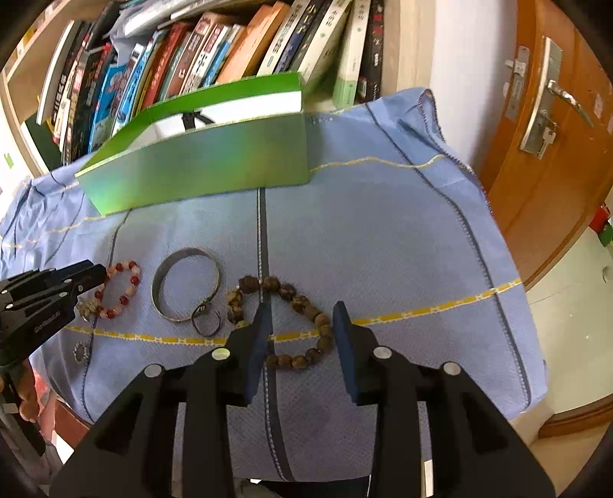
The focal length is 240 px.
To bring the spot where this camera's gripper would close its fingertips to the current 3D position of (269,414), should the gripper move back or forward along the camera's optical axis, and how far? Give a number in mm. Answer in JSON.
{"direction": "back", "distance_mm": 25}

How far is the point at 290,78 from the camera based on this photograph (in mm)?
286

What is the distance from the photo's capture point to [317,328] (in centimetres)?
13.3

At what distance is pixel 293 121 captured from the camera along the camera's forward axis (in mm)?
163

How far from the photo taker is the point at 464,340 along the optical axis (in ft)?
0.376

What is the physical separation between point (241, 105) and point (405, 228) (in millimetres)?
312

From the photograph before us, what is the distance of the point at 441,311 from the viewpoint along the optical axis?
128mm

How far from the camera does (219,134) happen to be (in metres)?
0.166

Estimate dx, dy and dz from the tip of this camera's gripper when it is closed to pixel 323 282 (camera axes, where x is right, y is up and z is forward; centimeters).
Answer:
(1.2, 1.5, 2.5)

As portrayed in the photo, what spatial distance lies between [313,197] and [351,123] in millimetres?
173

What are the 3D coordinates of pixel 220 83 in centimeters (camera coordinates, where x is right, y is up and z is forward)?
(-12.8, 25.7, 28.2)

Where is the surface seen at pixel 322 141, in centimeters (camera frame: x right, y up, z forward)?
(2.4, 13.1, 26.5)

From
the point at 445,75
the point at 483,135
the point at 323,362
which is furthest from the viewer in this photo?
the point at 483,135

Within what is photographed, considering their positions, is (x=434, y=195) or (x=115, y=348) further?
(x=434, y=195)

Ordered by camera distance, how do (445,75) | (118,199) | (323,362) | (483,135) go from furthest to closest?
(483,135)
(445,75)
(118,199)
(323,362)

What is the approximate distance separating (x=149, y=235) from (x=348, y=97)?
1.136 feet

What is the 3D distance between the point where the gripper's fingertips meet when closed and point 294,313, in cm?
1.5

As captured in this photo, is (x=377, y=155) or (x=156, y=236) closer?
(x=156, y=236)

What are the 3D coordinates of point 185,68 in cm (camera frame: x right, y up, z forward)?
(-18.6, 28.5, 25.3)

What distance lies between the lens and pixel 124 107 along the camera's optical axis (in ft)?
0.926

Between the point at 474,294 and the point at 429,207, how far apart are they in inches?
3.33

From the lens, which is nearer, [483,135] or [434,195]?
[434,195]

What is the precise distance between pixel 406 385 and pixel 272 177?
7.63 inches

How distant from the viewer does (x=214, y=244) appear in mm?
183

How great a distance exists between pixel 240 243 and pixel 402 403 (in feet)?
0.521

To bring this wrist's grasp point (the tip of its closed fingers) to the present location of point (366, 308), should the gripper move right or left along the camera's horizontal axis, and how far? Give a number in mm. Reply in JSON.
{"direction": "right", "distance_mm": 38}

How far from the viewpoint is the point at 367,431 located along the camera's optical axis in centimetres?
9.3
